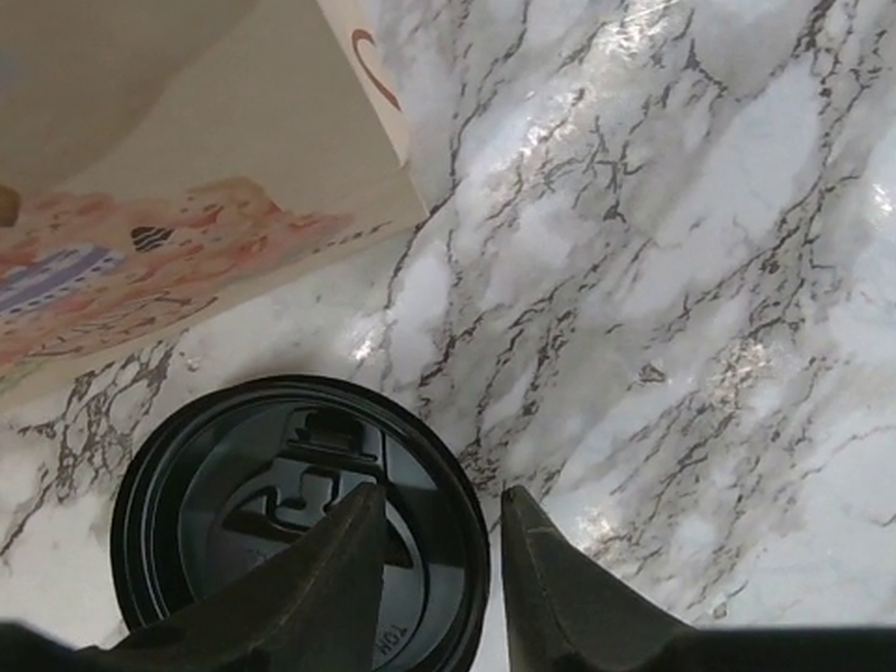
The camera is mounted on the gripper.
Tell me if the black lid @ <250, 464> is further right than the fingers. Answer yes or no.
No
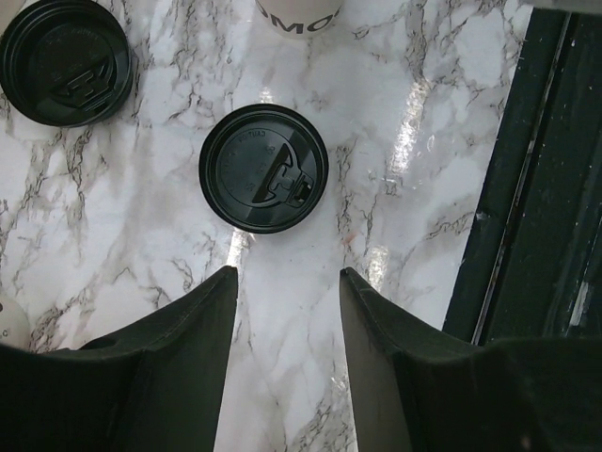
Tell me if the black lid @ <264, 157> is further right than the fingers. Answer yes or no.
No
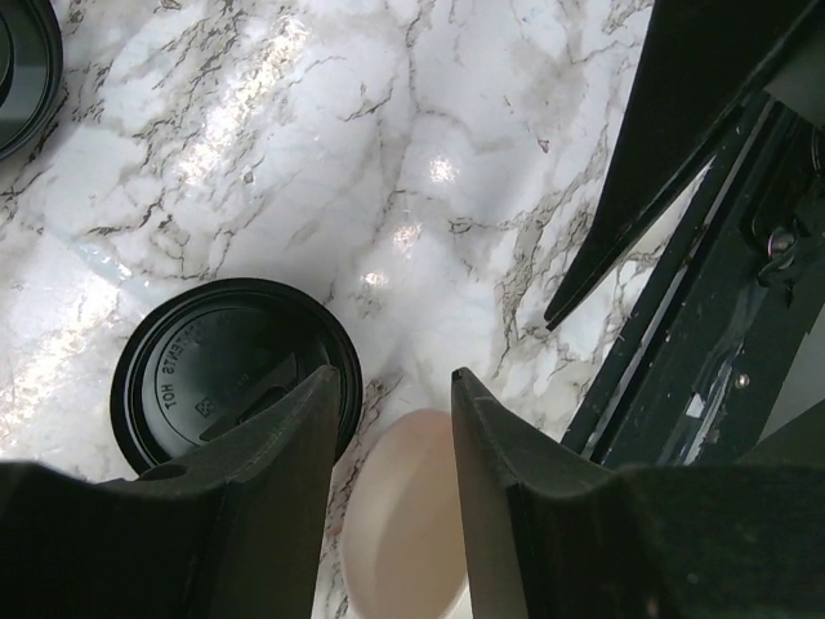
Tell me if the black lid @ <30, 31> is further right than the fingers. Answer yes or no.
No
